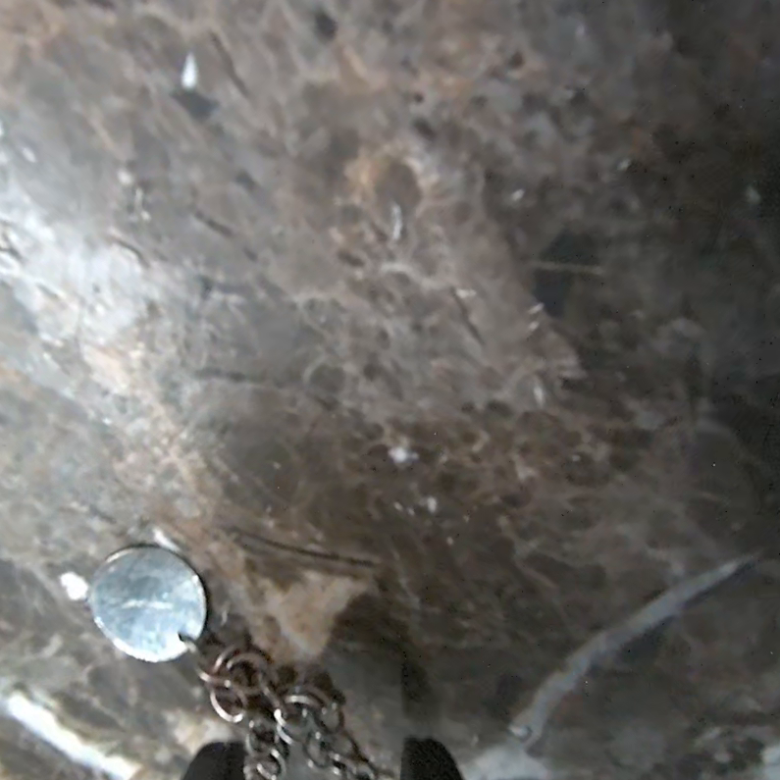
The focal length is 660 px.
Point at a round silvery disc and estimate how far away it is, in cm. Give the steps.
Location: (150, 603)
Edges: (107, 558), (195, 647)
Size in the image = √((195 − 107)² + (647 − 558)²) = 125 px
Real size ≈ 1.9 cm
Depth = focal length × real size / size in the image = 660 × 1.9 / 125 = 10.0 cm
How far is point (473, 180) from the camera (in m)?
0.081
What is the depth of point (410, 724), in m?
0.105
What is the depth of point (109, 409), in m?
0.092
